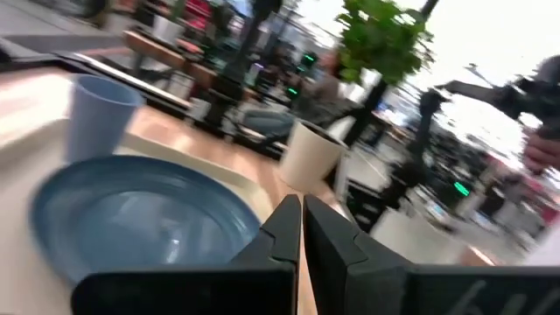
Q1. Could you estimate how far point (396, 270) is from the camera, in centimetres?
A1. About 4.1 centimetres from the camera.

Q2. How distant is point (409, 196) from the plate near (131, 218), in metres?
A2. I'd say 0.843 metres.

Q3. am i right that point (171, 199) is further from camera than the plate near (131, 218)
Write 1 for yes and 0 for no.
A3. 1

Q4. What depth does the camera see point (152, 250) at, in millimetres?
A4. I'd estimate 324 millimetres.

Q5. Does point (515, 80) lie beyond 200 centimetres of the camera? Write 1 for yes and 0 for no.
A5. 0

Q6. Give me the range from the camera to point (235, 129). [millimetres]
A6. I'd estimate 761 millimetres.

